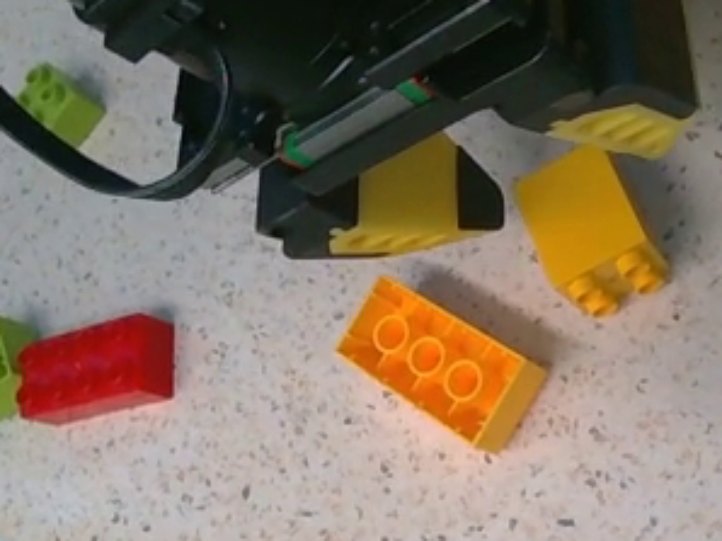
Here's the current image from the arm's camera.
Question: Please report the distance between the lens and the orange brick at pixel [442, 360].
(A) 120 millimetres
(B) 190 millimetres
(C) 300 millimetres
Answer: C

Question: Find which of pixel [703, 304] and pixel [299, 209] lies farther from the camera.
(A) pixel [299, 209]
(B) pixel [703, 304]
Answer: B

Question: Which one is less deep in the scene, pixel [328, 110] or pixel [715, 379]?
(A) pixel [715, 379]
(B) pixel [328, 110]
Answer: B

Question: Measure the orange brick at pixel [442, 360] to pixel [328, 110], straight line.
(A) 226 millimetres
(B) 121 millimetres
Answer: B

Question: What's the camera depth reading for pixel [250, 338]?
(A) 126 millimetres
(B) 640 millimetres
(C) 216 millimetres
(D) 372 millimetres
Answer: D

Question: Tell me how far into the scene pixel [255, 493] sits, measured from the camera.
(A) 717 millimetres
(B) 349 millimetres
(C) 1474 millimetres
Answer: B

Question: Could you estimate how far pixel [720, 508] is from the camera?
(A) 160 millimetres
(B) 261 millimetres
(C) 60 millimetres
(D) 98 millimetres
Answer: B

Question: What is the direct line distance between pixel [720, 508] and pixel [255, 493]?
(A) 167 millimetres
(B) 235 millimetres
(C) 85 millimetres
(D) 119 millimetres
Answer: A

